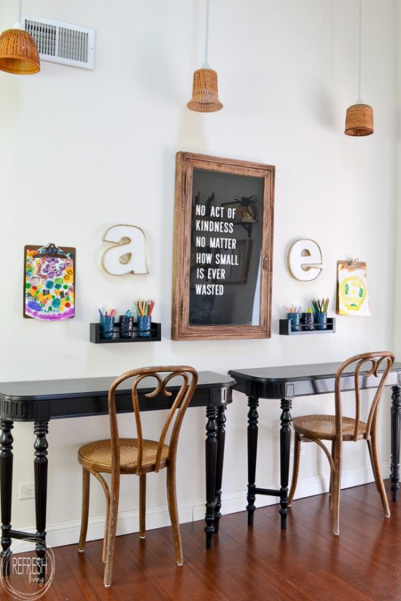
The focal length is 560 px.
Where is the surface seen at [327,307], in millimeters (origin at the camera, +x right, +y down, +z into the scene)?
(845, 44, 3699)

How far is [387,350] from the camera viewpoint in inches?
158

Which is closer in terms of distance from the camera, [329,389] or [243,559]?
[243,559]

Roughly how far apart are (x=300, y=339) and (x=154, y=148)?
4.94 feet

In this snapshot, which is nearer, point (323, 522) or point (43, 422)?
point (43, 422)

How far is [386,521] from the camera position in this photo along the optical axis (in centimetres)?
316

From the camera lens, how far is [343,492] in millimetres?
3652

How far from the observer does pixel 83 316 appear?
287 cm

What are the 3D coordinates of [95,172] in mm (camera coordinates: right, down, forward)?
(-545, -668, 2900)

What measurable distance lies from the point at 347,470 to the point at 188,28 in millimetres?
2978

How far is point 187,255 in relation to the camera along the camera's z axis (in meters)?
3.12

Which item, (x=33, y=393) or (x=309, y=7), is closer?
(x=33, y=393)

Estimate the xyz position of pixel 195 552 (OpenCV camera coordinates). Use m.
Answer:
(-0.02, 1.24, 2.73)

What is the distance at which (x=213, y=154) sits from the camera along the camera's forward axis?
324cm

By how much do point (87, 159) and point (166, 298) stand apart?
85 cm

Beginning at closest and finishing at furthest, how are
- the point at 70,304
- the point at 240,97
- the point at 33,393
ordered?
the point at 33,393 → the point at 70,304 → the point at 240,97

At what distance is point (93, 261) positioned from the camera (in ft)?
9.50

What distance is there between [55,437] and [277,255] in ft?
5.58

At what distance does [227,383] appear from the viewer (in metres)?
2.80

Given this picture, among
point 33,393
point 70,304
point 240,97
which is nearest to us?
point 33,393

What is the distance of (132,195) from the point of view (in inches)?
118

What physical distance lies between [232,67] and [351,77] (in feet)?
3.24

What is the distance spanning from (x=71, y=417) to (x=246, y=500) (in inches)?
55.2
